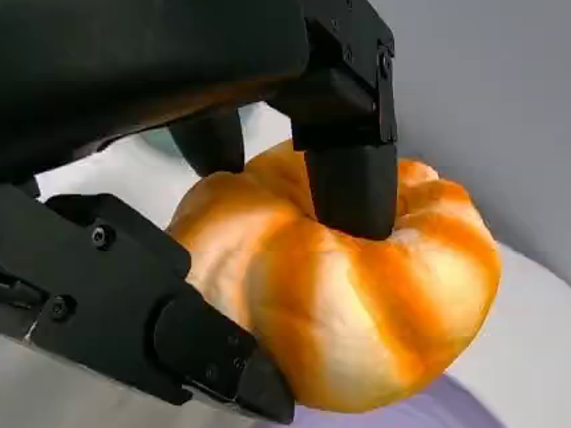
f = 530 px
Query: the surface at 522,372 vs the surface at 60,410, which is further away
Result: surface at 522,372
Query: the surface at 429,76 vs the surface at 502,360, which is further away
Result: surface at 429,76
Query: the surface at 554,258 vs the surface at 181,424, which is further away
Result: surface at 554,258
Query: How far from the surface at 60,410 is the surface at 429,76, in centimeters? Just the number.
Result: 33.8
